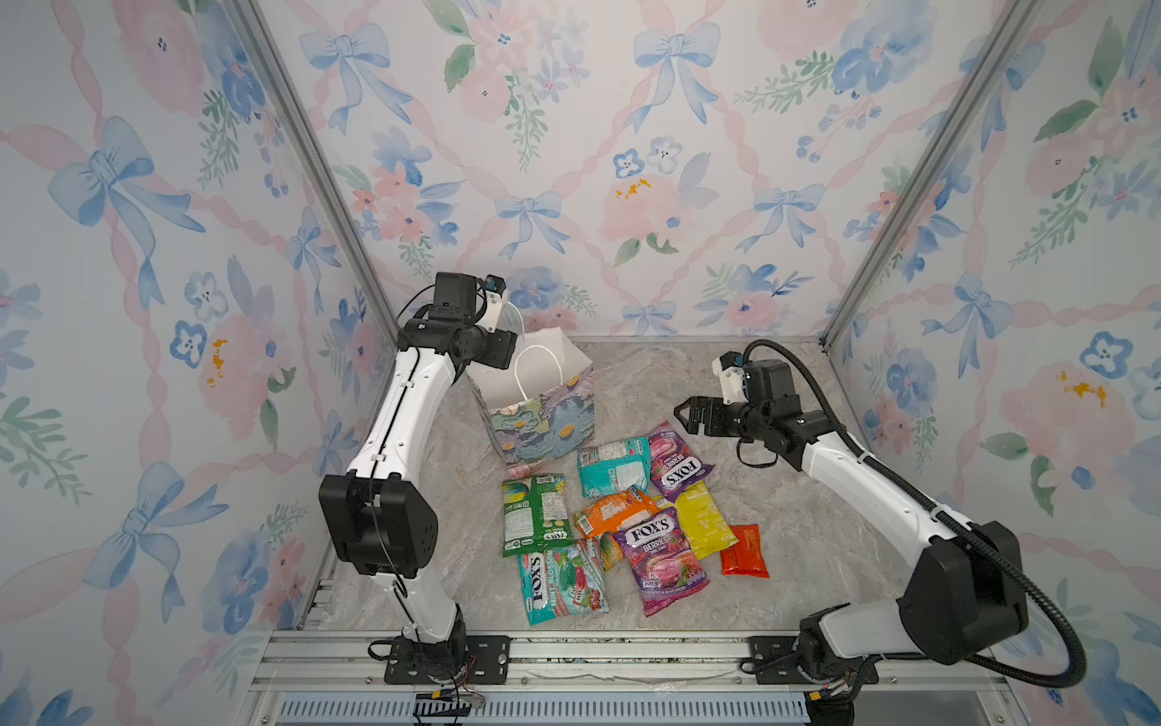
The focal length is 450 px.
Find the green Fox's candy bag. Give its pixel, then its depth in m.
(568, 580), 0.811 m
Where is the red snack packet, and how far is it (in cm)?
(745, 558), 85.8 cm
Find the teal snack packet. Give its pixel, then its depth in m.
(613, 468), 0.946 m
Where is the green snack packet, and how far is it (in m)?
(536, 512), 0.886 m
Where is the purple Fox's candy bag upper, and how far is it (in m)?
(675, 467), 0.957 m
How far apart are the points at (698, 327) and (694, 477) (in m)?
0.47
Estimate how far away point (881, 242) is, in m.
1.01
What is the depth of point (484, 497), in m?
0.94
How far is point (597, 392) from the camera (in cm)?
112.1
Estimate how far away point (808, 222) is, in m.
1.01
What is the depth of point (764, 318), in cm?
122.3
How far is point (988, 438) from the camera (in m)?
0.78
